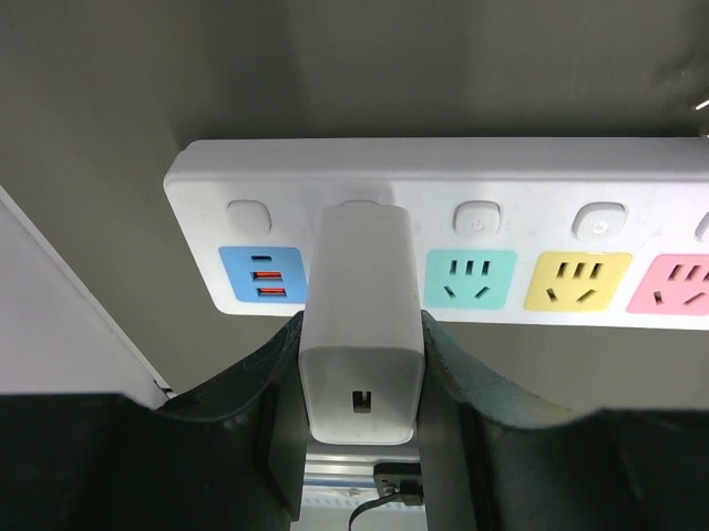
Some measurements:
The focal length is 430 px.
Input: Say the depth of the surface at [116, 79].
Output: It's about 16.2 centimetres away.
Input: Please tell me the depth of the surface at [531, 90] as seen from the camera.
Output: Roughly 15.0 centimetres.
Input: how far away is the surface at [533, 290] from the camera in this shot
Output: 17.6 centimetres.
Input: Distance from the surface at [531, 90] to the surface at [667, 318]?
Output: Looks like 11.3 centimetres.
Input: Could you check if the surface at [2, 346] is closer to the camera than 70 centimetres? True or false?
Output: true
